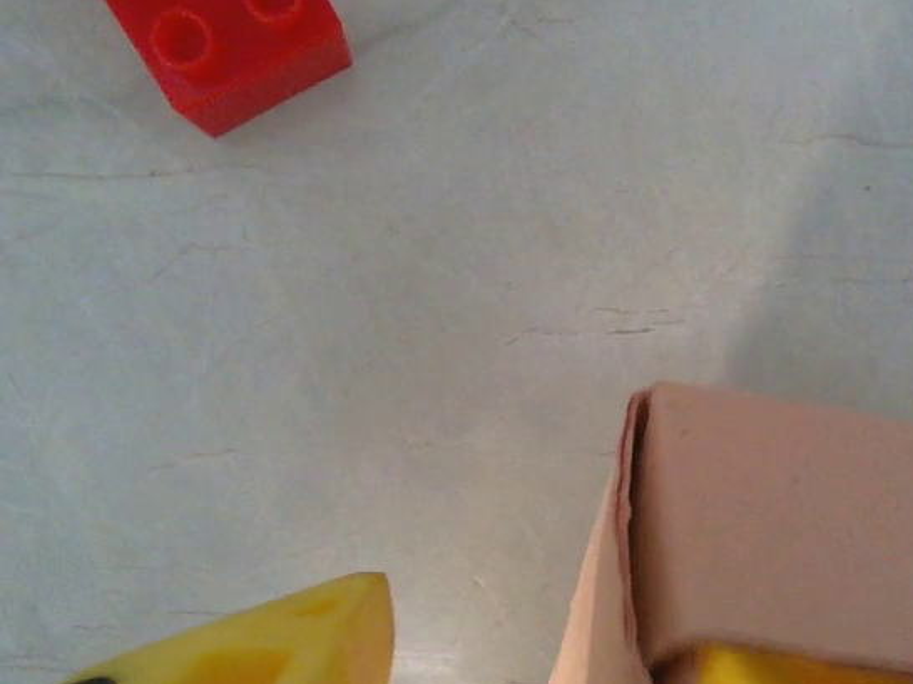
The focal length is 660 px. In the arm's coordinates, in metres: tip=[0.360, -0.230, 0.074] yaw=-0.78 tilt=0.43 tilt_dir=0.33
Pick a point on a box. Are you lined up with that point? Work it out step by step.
Box: pixel (836, 527)
Spot straight below the gripper: (480, 505)
Gap right in the picture ≈ 0.031 m
Gap up in the picture ≈ 0.017 m (measured parallel to the ground, though from here the point appears below the landing spot)
Picture right, in the arm's axes = (cos(yaw), sin(yaw)) = (cos(-0.78), sin(-0.78)) = (0.711, -0.703)
Picture up, in the arm's axes = (-sin(yaw), cos(yaw)) = (0.703, 0.711)
Move = gap right · picture right + gap up · picture up = 0.031 · (0.711, -0.703) + 0.017 · (0.703, 0.711) = (0.034, -0.010) m
New position = tip + move = (0.360, -0.230) + (0.034, -0.010) = (0.394, -0.240) m
Length of the move = √(0.034² + (-0.010)²) = 0.035 m
Lined up (within 0.02 m)? 0.035 ≥ 0.02, so no
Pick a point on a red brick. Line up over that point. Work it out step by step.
Red brick: pixel (218, 25)
Spot straight below the gripper: (480, 505)
Gap right in the picture ≈ -0.045 m
Gap up in the picture ≈ 0.089 m
Picture right, in the arm's axes = (cos(yaw), sin(yaw)) = (cos(-0.78), sin(-0.78)) = (0.711, -0.703)
Picture up, in the arm's axes = (-sin(yaw), cos(yaw)) = (0.703, 0.711)
Move = gap right · picture right + gap up · picture up = -0.045 · (0.711, -0.703) + 0.089 · (0.703, 0.711) = (0.031, 0.095) m
New position = tip + move = (0.360, -0.230) + (0.031, 0.095) = (0.391, -0.135) m
Length of the move = √(0.031² + 0.095²) = 0.100 m
Lined up before moving (within 0.02 m)? 0.100 ≥ 0.02, so no
